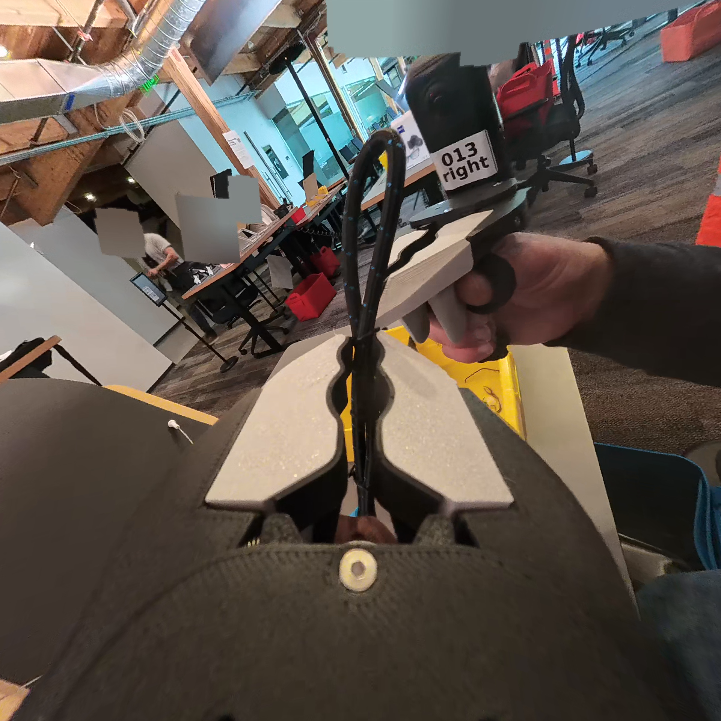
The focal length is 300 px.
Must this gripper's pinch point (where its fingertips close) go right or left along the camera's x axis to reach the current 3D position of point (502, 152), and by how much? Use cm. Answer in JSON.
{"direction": "right", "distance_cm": 9.4}

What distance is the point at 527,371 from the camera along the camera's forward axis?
0.456 metres

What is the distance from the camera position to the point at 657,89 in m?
2.655

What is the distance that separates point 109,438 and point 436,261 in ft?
1.651

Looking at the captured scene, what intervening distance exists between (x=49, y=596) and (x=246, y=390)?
2.472 m

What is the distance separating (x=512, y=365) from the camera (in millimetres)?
418

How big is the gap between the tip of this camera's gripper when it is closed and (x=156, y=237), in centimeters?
491.5

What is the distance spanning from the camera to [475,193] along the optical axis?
201 millimetres

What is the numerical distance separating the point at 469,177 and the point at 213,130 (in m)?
4.970

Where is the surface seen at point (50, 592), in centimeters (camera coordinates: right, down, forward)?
(-32.1, 23.9, 31.3)

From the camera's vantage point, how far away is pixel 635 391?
102.1cm

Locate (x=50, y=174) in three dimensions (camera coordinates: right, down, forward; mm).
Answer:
(-4998, -2994, 4877)

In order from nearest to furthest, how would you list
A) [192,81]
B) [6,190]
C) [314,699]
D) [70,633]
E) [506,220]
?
[314,699]
[506,220]
[70,633]
[192,81]
[6,190]

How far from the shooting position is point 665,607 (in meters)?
0.277

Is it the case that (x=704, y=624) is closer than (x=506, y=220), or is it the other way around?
(x=506, y=220)

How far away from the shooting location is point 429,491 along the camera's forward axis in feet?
0.212

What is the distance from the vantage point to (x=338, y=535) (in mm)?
145

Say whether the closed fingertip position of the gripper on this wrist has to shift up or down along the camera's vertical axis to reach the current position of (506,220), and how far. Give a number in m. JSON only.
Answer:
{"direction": "up", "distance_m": 0.061}

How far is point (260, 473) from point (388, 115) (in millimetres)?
6407

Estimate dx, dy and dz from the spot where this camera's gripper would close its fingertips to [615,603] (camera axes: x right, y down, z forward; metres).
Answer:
(0.041, 0.049, -0.094)

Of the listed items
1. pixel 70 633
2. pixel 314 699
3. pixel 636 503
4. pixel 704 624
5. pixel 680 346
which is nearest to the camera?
pixel 314 699

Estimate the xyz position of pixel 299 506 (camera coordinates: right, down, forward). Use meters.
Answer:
(-0.013, 0.032, 0.067)

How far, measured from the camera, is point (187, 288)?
2.976 metres

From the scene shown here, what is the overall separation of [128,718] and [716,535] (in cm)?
87.9

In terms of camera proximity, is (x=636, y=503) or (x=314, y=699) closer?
(x=314, y=699)

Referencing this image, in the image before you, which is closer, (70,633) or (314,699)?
(314,699)

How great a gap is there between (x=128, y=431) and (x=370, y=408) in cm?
45.8
